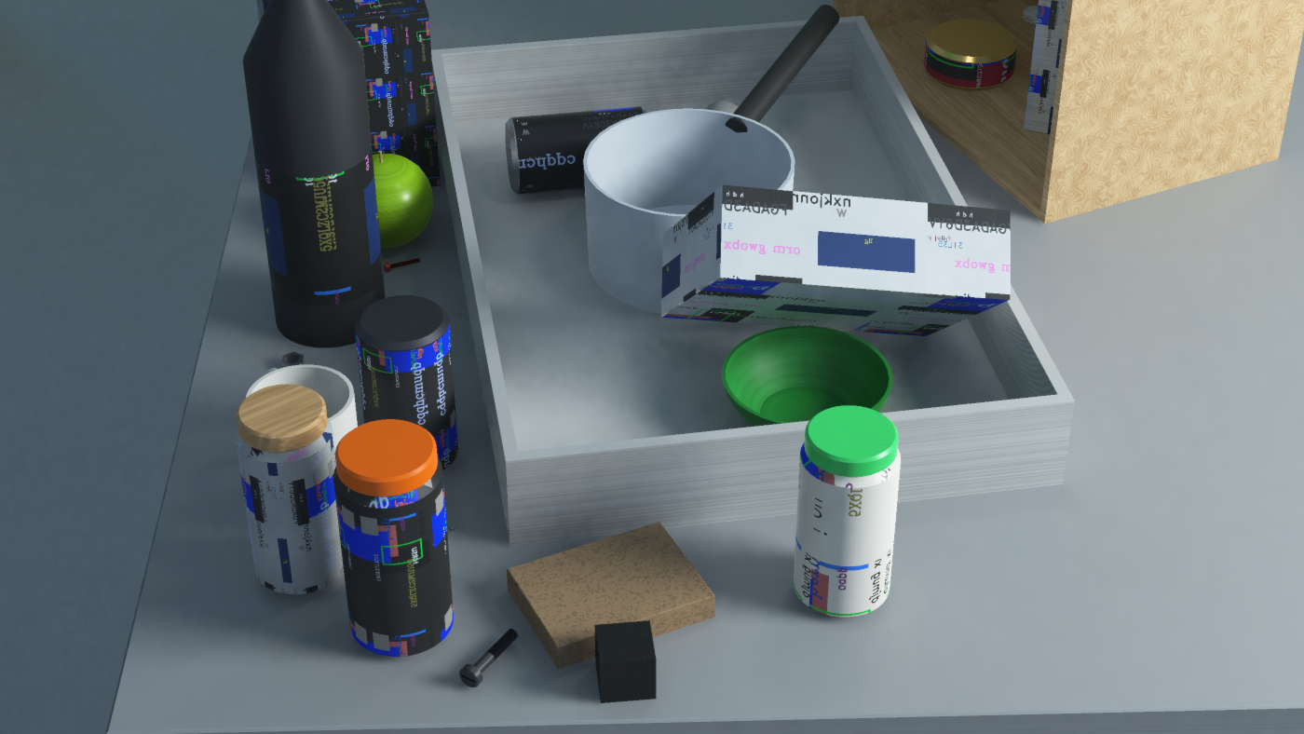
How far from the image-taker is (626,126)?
1.770 meters

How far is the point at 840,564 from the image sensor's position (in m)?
1.390

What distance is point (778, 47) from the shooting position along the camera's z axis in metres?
1.966

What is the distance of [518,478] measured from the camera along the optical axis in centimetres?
145.0

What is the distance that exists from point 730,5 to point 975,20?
0.262m

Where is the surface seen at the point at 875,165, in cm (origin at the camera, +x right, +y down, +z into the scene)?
(19.8, -17.9, 189.4)

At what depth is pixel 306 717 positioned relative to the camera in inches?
53.15

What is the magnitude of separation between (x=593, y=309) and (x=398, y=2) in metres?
0.316

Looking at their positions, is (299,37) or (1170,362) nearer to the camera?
(299,37)

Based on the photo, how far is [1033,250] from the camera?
5.866ft

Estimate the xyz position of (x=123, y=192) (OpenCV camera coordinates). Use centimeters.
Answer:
(-84.3, -27.8, 340.5)

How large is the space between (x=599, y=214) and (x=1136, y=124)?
473 mm

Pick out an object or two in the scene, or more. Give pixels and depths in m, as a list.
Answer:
- jar [290, 488]: 1.381 m

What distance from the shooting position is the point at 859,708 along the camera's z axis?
1.356 metres

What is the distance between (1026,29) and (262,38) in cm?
85.7

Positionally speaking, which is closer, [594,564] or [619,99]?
[594,564]

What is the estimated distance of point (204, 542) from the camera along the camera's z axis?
4.877 feet

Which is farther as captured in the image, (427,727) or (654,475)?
(654,475)
